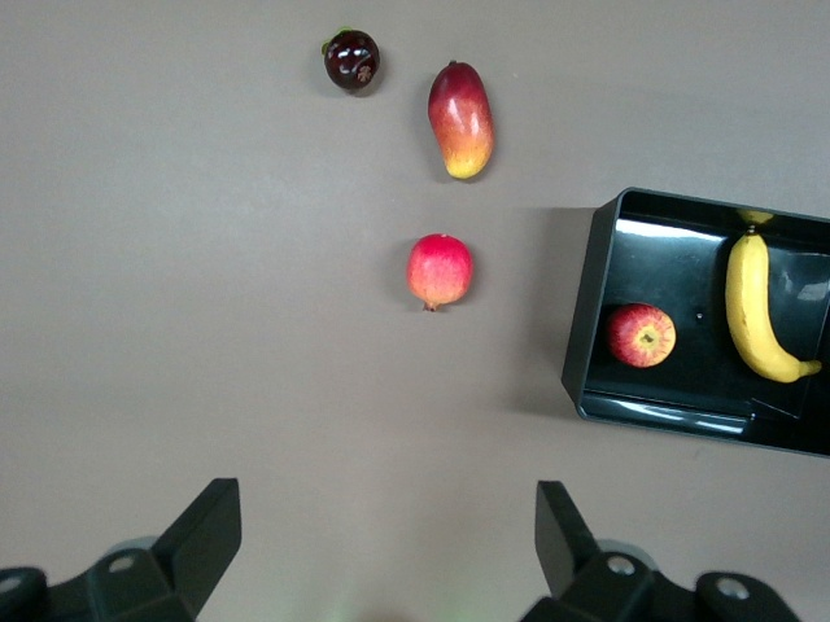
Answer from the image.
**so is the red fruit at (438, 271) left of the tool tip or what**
No.

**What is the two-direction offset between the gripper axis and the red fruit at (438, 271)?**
To center the red fruit at (438, 271) on the tool axis, the gripper moves 3.1 centimeters to the right and 7.7 centimeters up.

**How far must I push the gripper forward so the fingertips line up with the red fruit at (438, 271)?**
Counting only the direction the gripper points, the red fruit at (438, 271) is ahead of the jaw tips by 38.7 centimeters.

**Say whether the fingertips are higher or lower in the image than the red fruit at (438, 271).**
The fingertips are lower in the image.

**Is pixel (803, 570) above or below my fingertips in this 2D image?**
Pixel (803, 570) appears below the fingertips in the 2D image.

